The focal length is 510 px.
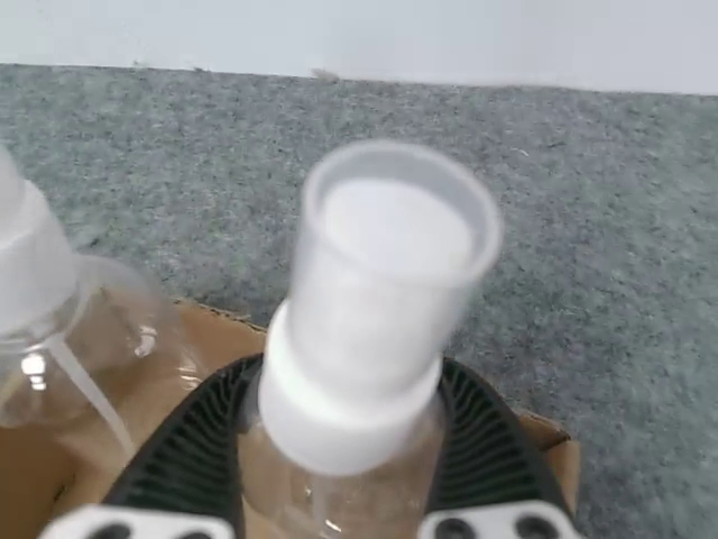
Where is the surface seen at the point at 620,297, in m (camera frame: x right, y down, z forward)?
(0.182, 0.021, 0.350)

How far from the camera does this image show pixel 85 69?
0.463 metres

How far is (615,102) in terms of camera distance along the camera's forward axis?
0.422m

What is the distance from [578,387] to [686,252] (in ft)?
0.466

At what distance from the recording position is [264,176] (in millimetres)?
408

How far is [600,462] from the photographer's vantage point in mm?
295

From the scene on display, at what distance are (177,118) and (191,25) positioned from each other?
0.249 feet

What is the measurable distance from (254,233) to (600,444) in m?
0.269

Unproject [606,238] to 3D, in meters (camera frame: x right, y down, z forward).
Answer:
(0.184, -0.020, 0.374)

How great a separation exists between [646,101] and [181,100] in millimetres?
393

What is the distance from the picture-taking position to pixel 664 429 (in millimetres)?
301

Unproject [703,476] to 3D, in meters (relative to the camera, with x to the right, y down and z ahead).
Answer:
(0.197, 0.119, 0.286)

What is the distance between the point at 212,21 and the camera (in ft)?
1.367

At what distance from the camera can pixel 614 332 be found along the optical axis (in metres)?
0.334

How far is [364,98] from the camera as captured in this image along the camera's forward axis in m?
0.442

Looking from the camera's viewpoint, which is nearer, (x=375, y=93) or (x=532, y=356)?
(x=532, y=356)

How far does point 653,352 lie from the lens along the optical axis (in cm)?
32.5

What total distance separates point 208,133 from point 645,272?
1.164 ft

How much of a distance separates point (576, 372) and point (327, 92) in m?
0.301
